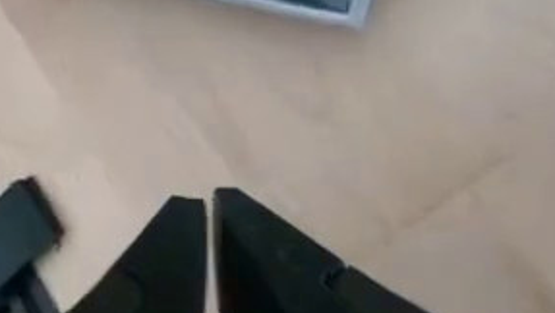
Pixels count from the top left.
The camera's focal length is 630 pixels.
(1) distance camera point (x=403, y=174)
I need it in meters. Answer in JSON.
Solution: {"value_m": 0.173}
(2) Let me know the depth of point (x=329, y=39). I need it in meters. Answer in JSON.
Solution: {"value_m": 0.178}
(3) How far would I have to move to get from point (x=403, y=174) to point (x=486, y=136) in a straight line? I need it in meters. Answer in JSON.
Solution: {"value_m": 0.022}
(4) Depth of point (x=486, y=136) from the viewer? I need it in meters. Answer in JSON.
Solution: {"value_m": 0.166}
(5) What's the distance to point (x=10, y=211) from the camera position? I need it in meters. Answer in JSON.
Solution: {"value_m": 0.212}
(6) Give me the depth of point (x=341, y=41). I need it in meters. Answer in JSON.
Solution: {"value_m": 0.177}
(7) Depth estimate for point (x=453, y=147), please. I need it in meters. Answer in JSON.
Solution: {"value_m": 0.169}
